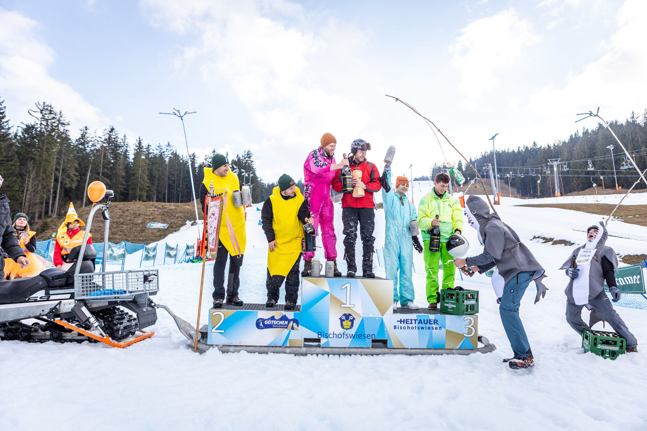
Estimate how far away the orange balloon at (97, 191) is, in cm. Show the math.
Opposite edges: (94, 181), (94, 202)
Physical size ~ 26.1 cm
Size in the image = 202 - 181 = 21 px
Focal length ~ 320 px
Depth = focal length * physical size / size in the image = 320 * 26.1 / 21 = 397.7 cm
